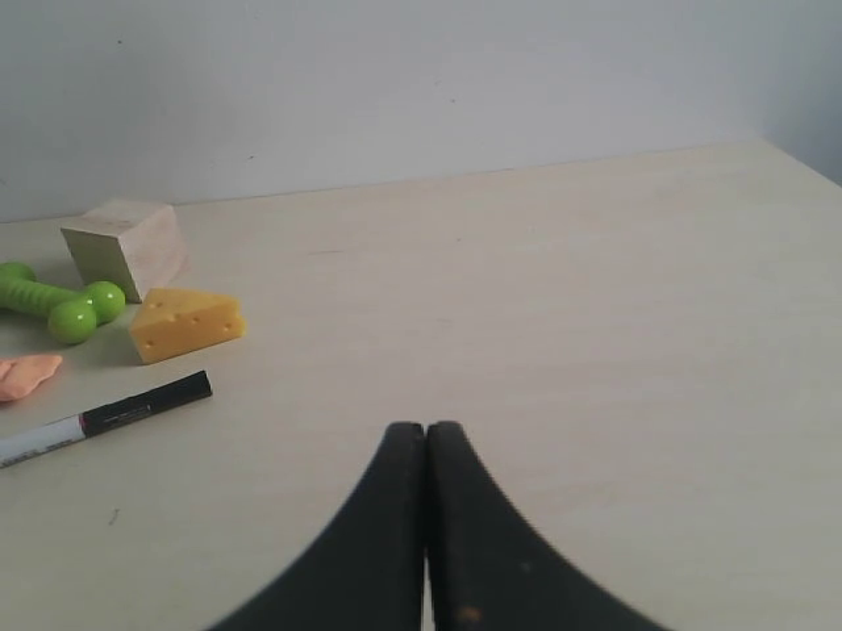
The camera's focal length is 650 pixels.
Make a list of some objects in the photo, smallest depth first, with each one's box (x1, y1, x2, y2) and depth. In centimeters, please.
1. yellow cheese wedge: [129, 288, 246, 364], 43.9 cm
2. green bone toy: [0, 262, 125, 344], 46.4 cm
3. wooden block: [61, 200, 187, 302], 50.4 cm

